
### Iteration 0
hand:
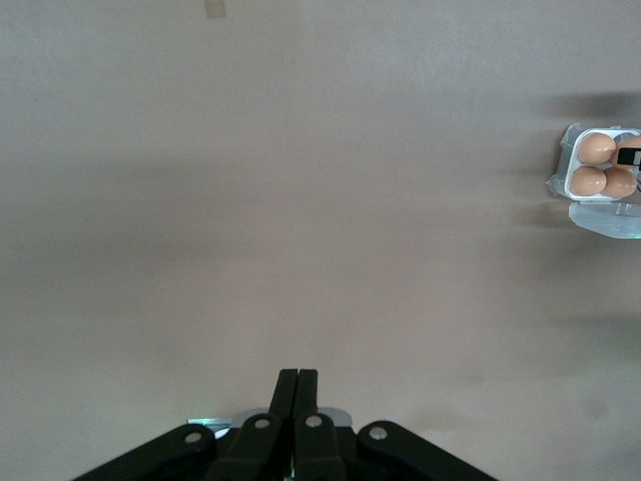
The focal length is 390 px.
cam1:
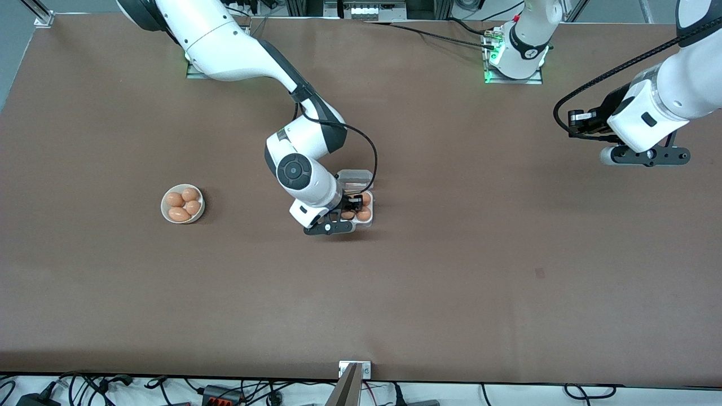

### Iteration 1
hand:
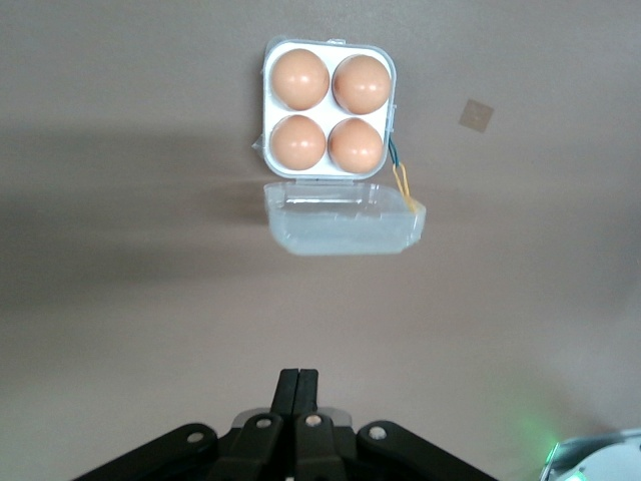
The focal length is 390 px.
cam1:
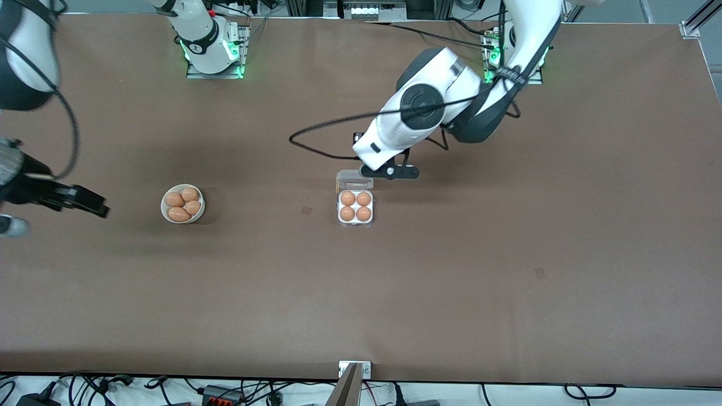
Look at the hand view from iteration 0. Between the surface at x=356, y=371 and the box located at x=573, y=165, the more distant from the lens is the surface at x=356, y=371.
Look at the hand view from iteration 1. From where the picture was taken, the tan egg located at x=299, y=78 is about 26.6 cm away.
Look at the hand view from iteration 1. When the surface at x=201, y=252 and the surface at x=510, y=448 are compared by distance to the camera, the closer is the surface at x=201, y=252.
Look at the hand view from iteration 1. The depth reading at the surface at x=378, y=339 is 44.2 cm.
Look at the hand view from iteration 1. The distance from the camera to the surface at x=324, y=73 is 27.0 cm.
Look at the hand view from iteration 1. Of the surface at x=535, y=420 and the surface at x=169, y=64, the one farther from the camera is the surface at x=535, y=420.
